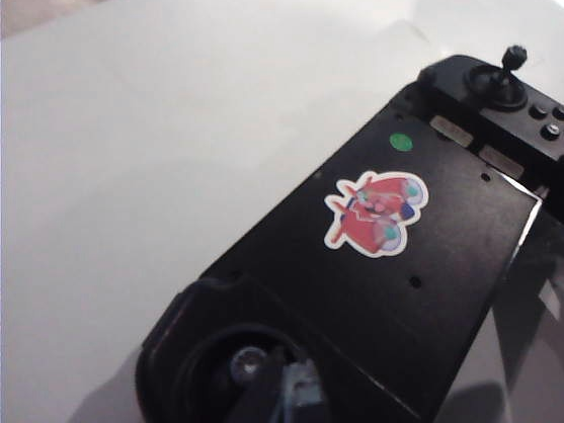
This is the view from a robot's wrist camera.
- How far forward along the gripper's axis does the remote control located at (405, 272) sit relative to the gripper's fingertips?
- 6.0 cm
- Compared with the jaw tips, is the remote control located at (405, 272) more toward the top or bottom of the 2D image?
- Top
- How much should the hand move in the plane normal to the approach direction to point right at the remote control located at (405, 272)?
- Right: 3.4 cm and down: 2.6 cm
